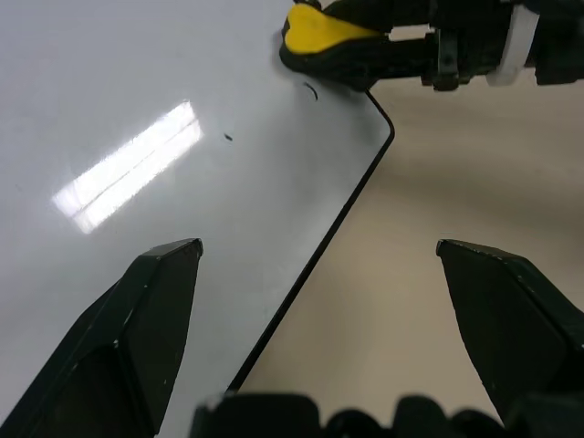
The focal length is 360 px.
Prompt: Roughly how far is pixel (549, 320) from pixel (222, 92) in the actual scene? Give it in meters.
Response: About 0.178 meters.

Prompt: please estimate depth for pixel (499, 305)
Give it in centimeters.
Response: About 7.6 centimeters.

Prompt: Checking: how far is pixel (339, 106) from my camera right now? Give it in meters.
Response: About 0.240 meters.

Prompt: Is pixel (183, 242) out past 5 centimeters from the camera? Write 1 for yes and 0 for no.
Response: 1

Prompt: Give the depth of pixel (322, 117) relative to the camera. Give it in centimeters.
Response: About 23.0 centimeters.

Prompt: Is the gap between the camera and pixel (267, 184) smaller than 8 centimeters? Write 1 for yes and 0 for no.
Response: 0

